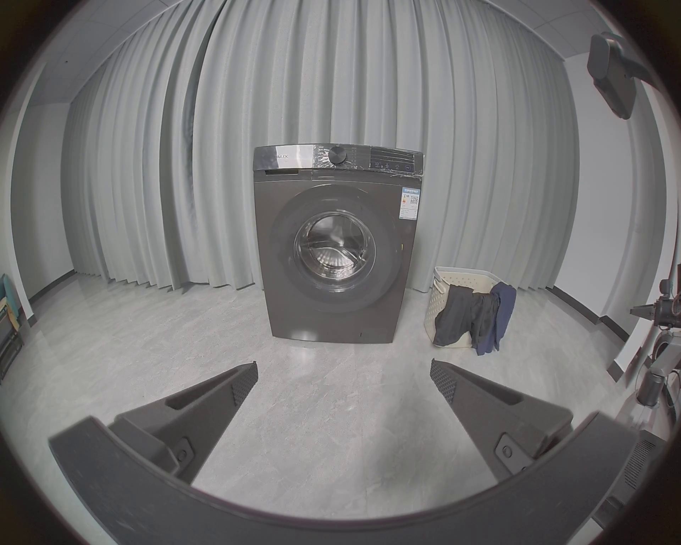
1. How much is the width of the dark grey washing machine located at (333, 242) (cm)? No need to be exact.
58 centimeters
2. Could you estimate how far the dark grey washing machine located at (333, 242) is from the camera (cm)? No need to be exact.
66 centimeters
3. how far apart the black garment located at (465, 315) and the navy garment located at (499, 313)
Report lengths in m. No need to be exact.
0.19 meters
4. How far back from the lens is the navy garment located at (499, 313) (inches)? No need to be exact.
26 inches
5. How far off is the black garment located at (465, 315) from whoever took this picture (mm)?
675 millimeters
